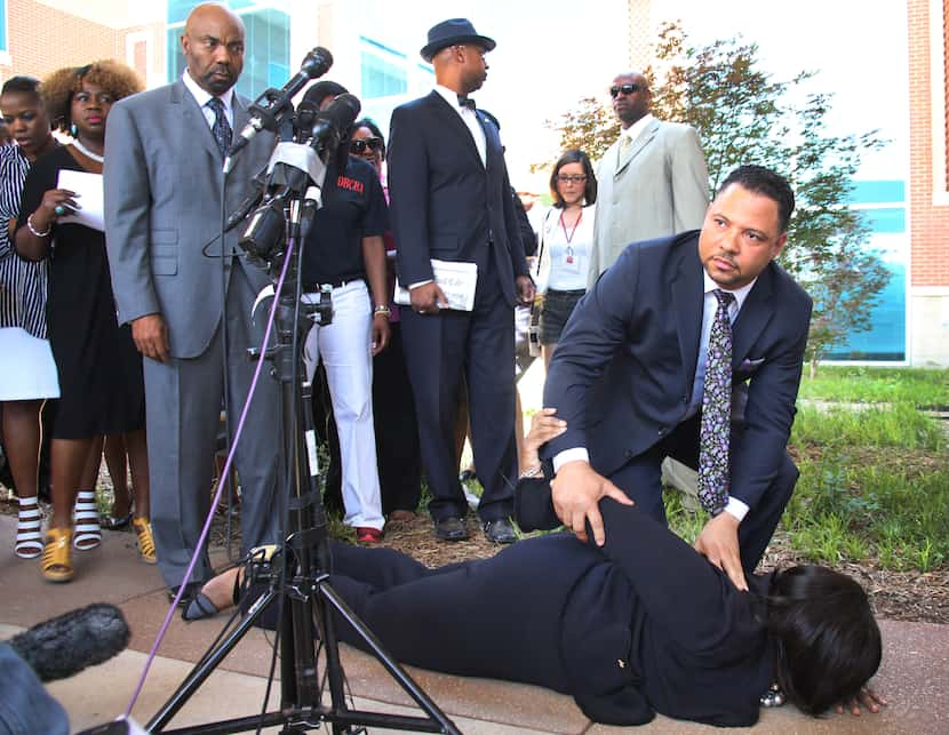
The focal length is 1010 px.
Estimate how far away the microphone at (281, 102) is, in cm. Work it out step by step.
Opposite edges: (331, 55), (224, 163)
Actual size across the line of sight ≈ 37.7 cm
Size in the image = sqrt((331 - 224)^2 + (163 - 55)^2) = 152 px
Distance = focal length * actual size / size in the image = 1010 * 37.7 / 152 = 250.5 cm
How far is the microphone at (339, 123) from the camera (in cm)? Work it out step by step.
Opposite edges: (347, 92), (328, 161)
Actual size across the line of sight ≈ 17.4 cm
Size in the image = sqrt((347 - 328)^2 + (161 - 92)^2) = 72 px
Distance = focal length * actual size / size in the image = 1010 * 17.4 / 72 = 244.1 cm
